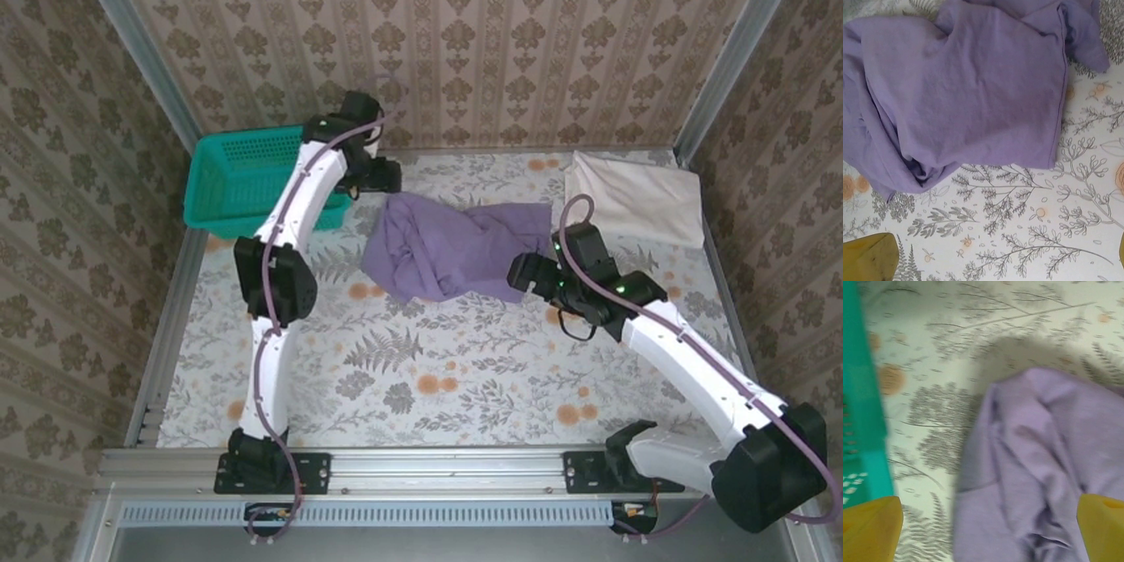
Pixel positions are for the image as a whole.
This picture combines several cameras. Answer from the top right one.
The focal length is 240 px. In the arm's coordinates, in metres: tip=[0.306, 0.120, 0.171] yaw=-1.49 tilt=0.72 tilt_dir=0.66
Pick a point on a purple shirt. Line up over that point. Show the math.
Purple shirt: pixel (960, 93)
Going straight down, the gripper lands at: (1079, 207)
Gap right in the picture: about -0.106 m
Gap up in the picture: about 0.118 m
Picture right, in the arm's axes = (cos(yaw), sin(yaw)) = (cos(-1.49), sin(-1.49)) = (0.081, -0.997)
Picture up, in the arm's axes = (-sin(yaw), cos(yaw)) = (0.997, 0.081)
Move = gap right * picture right + gap up * picture up = -0.106 * (0.081, -0.997) + 0.118 * (0.997, 0.081) = (0.109, 0.115) m
New position = tip + move = (0.306, 0.120) + (0.109, 0.115) = (0.415, 0.235) m
Length of the move = sqrt(0.109^2 + 0.115^2) = 0.158 m
Lined up before moving (within 0.02 m)? 0.158 >= 0.02, so no
